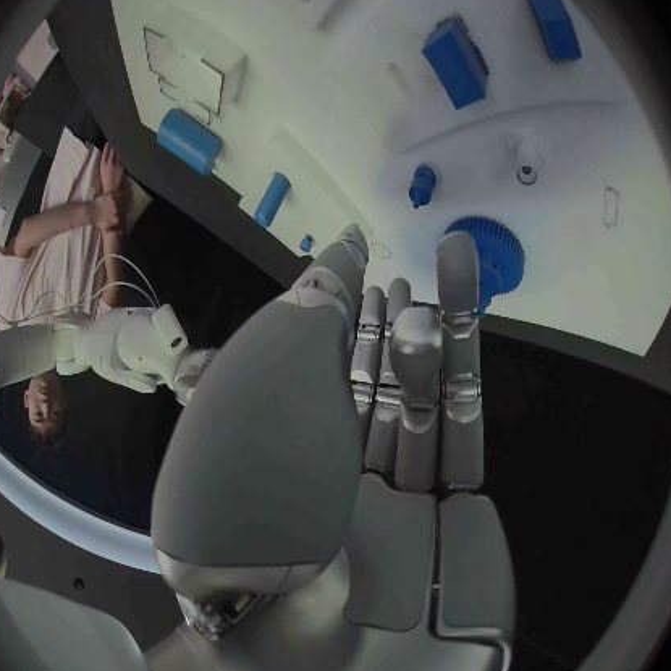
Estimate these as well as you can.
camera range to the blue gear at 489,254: 123 mm
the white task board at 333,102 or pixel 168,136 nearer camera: The white task board at 333,102
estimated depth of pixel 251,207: 254 mm
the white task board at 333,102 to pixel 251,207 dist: 189 mm
